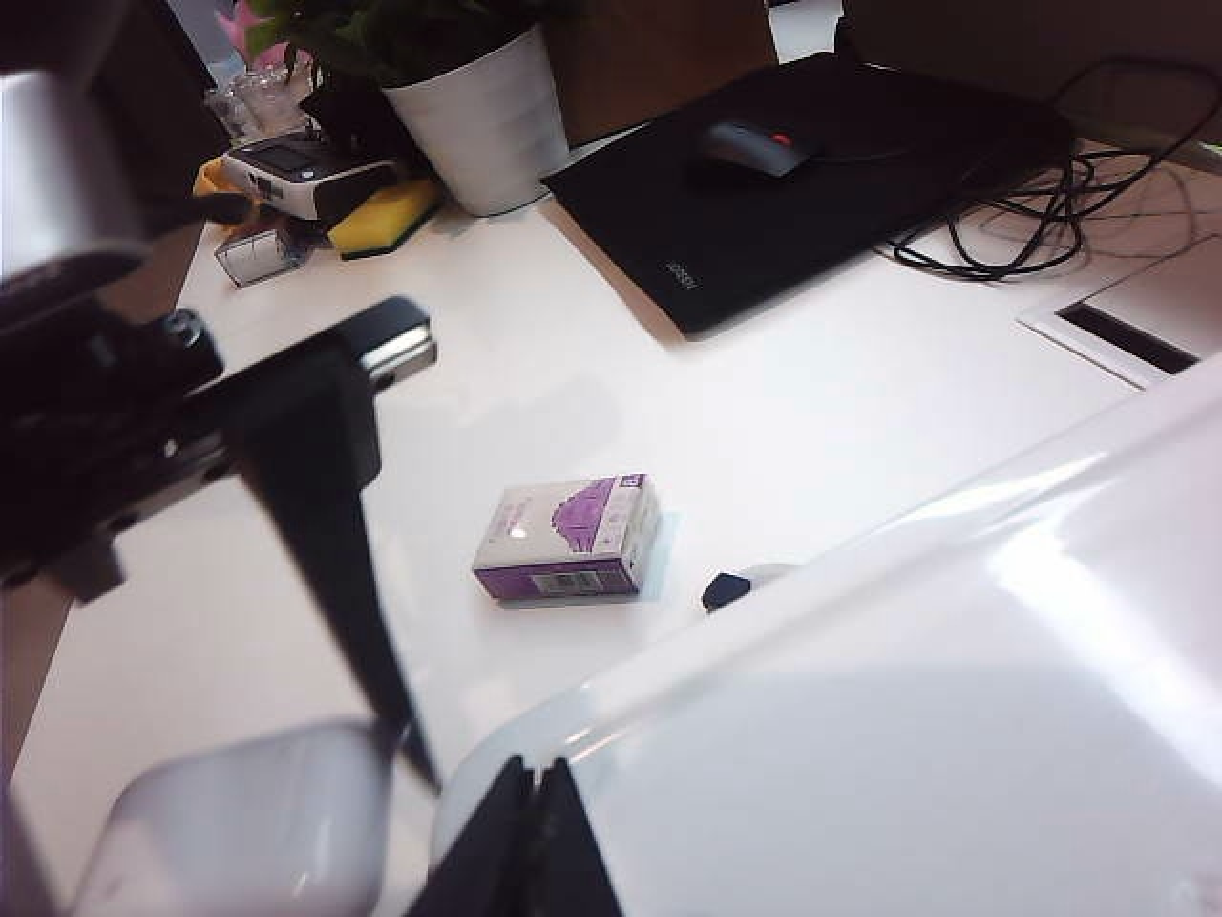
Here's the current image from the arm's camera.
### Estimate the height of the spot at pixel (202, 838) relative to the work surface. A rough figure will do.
5 inches.

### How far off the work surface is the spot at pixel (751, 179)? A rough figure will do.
1 inch.

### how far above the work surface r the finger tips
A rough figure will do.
7 inches.

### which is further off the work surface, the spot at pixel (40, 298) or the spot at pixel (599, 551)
The spot at pixel (40, 298).

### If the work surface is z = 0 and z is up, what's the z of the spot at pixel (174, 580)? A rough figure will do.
0 inches.

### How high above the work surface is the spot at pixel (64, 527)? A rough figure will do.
8 inches.

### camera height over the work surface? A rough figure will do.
11 inches.

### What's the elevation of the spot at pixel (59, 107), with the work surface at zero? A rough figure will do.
10 inches.

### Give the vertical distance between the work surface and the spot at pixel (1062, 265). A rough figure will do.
0 inches.

